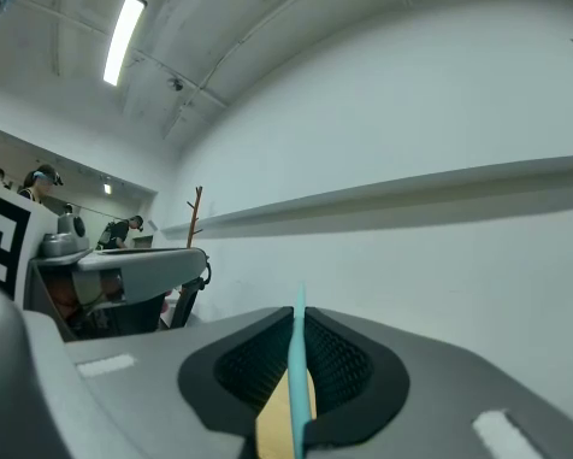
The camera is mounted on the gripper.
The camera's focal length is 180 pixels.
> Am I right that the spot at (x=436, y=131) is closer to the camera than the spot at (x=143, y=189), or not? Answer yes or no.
yes
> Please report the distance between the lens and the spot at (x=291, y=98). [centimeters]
113.5
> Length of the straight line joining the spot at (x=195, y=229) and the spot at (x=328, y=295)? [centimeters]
158.3
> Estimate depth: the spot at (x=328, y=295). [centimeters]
81.9
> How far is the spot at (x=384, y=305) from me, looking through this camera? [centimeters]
65.3
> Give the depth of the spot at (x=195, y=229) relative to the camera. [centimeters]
184.9
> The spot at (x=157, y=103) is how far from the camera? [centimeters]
205.3
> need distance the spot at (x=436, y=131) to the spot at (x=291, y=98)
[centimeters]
101.5
